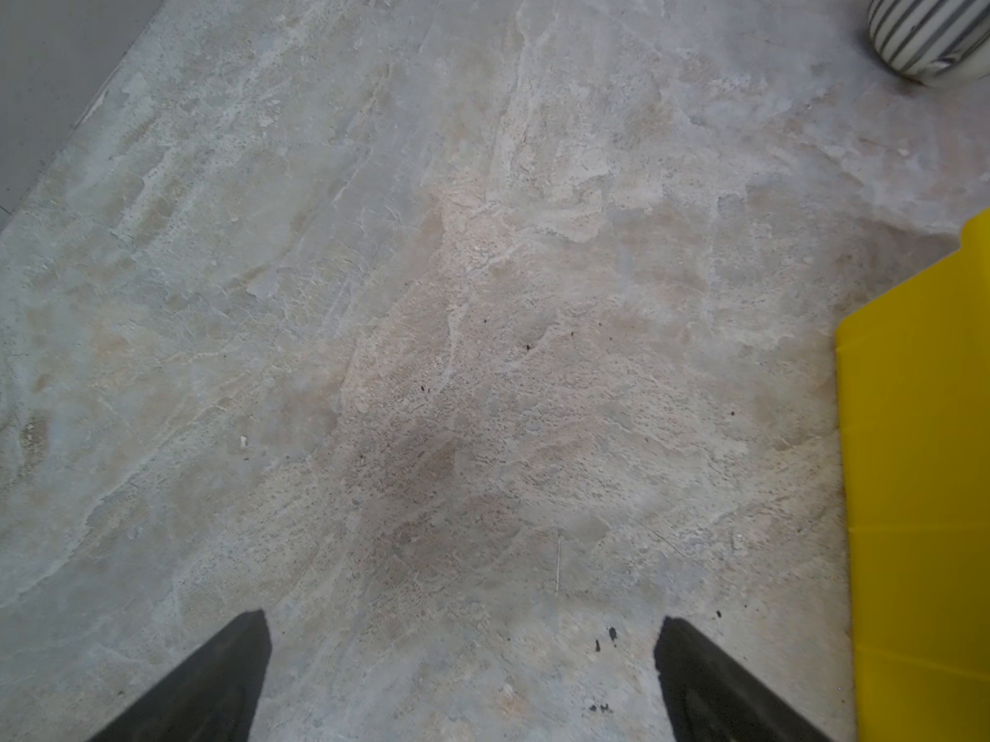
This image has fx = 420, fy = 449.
How far left or right of the fingertips is the yellow bin at [959, 351]?
1) 18.6 centimetres left
2) 18.6 centimetres right
2)
How far left or right of the fingertips is the ribbed grey-white mug at [943, 42]?
1) 28.8 centimetres right
2) 28.8 centimetres left
1)
For alignment with the yellow bin at [959, 351], how much vertical motion in the tool frame does the gripper need?
1) 2.6 centimetres down
2) 2.6 centimetres up
2)
